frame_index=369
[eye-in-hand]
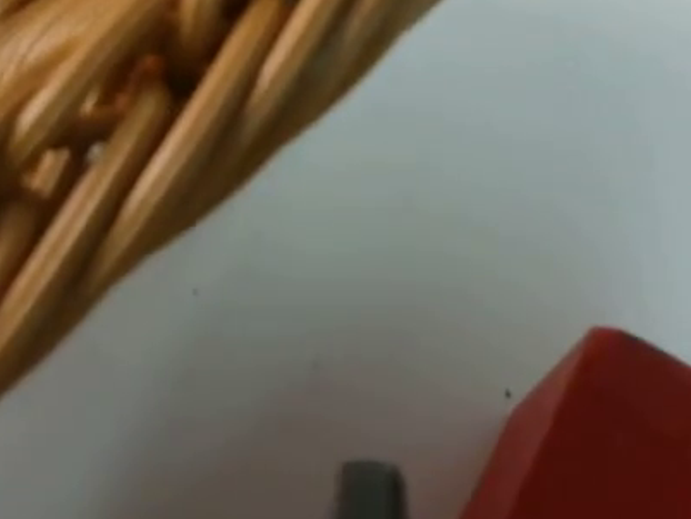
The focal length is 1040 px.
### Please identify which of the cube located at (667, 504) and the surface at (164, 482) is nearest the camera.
cube located at (667, 504)

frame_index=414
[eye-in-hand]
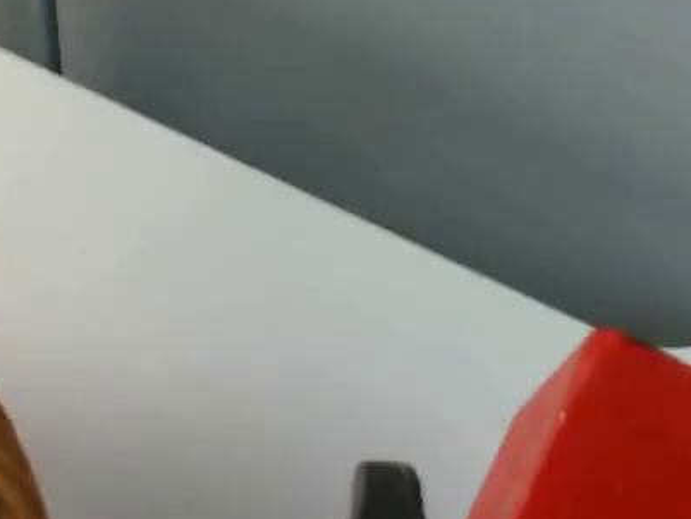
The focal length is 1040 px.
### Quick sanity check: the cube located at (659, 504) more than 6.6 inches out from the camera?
No.

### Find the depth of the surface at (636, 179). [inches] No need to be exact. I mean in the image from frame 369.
7

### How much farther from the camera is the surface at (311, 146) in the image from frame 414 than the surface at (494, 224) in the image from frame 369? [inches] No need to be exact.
10

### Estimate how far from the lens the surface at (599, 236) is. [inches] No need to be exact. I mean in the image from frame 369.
7

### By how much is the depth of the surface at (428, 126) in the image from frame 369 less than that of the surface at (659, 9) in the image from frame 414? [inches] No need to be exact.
5

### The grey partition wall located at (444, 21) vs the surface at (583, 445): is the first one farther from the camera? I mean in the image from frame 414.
Yes.

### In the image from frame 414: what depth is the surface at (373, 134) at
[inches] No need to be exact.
16

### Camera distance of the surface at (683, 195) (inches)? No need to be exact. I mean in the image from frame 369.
7

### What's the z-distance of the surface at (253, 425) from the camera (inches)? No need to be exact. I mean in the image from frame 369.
6

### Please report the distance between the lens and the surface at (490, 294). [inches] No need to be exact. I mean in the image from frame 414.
13

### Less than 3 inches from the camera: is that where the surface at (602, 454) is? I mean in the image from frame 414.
No.

